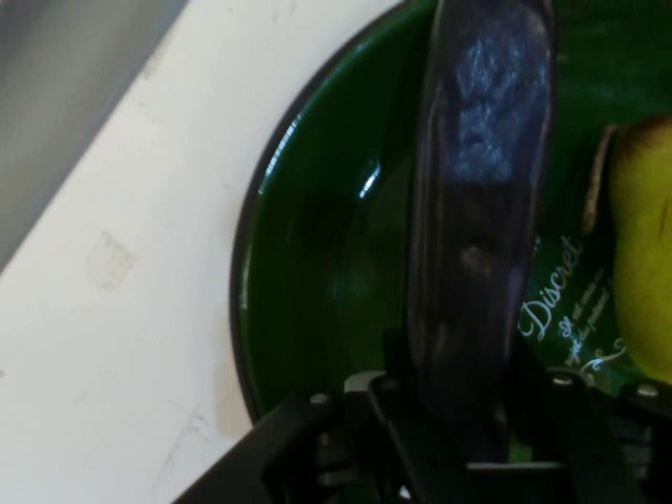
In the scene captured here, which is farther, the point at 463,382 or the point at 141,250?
the point at 141,250

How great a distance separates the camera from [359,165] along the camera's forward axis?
23.5 centimetres

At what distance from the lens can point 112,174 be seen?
266 millimetres

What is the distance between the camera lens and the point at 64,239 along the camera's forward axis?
269 millimetres

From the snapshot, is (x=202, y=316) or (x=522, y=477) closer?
(x=522, y=477)

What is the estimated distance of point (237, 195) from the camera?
256 millimetres

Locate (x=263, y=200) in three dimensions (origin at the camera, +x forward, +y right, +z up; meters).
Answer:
(0.218, -0.025, 0.018)

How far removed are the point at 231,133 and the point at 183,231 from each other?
4.4cm

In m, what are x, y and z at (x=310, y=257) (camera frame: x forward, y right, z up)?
(0.232, -0.010, -0.002)

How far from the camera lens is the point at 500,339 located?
0.501 ft

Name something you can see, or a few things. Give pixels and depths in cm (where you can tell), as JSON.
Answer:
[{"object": "green plate", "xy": [314, 285], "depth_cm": 23.4}, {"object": "eggplant", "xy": [478, 210]}, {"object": "apple", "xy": [643, 253]}]

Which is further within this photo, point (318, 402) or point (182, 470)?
point (182, 470)

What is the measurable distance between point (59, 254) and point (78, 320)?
29mm

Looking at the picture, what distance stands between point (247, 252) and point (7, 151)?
0.179m

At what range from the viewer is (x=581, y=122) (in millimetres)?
230

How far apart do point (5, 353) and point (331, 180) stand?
161 mm

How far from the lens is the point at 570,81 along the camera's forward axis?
23.0cm

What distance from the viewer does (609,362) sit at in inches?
8.79
